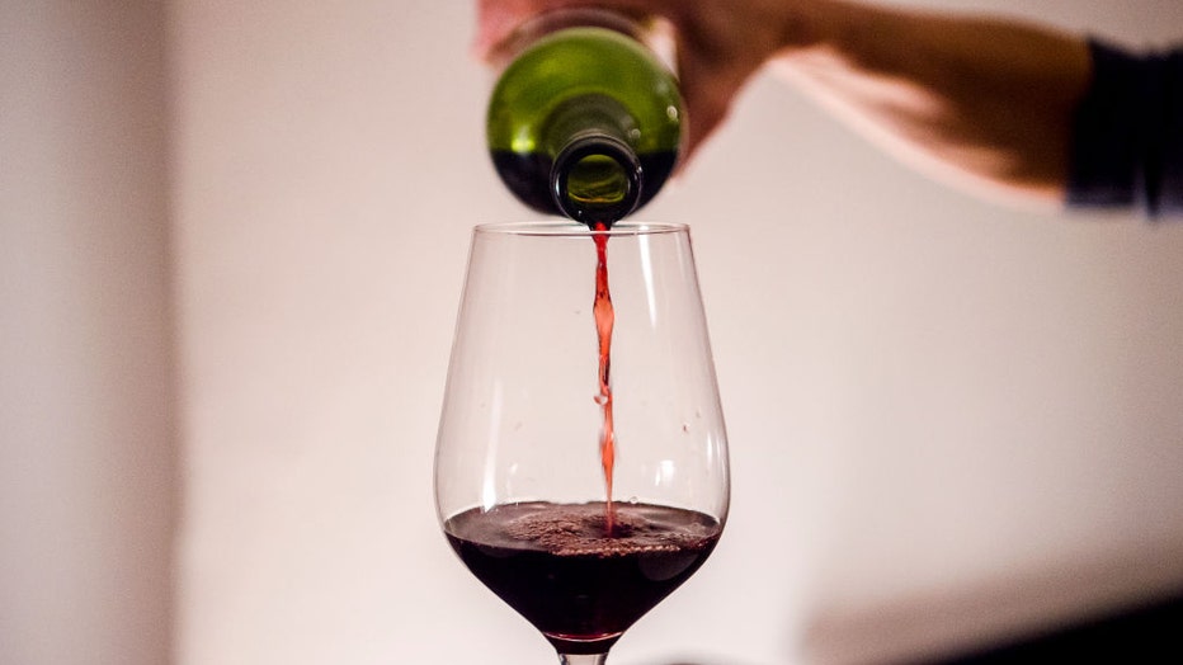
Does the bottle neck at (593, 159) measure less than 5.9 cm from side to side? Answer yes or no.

Yes

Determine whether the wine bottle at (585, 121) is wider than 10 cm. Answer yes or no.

No

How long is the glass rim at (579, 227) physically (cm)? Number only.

7.0

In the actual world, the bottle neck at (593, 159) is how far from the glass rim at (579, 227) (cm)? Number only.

2.5

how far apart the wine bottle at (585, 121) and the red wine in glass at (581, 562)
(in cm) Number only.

15.7

